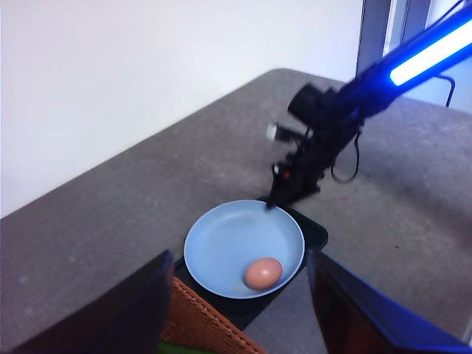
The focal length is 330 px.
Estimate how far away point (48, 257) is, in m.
0.618
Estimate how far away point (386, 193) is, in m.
0.674
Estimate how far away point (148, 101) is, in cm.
87.5
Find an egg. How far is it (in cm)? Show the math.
Pixel: (262, 273)
Edge pixels: (249, 286), (276, 259)
Apparent size = √((276 − 249)² + (286 − 259)²) = 38 px
Real size ≈ 5.8 cm
Distance from the camera = focal length × real size ÷ apparent size = 330 × 5.8 ÷ 38 = 50.4 cm
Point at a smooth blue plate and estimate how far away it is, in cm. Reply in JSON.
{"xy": [240, 232], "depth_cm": 62.0}
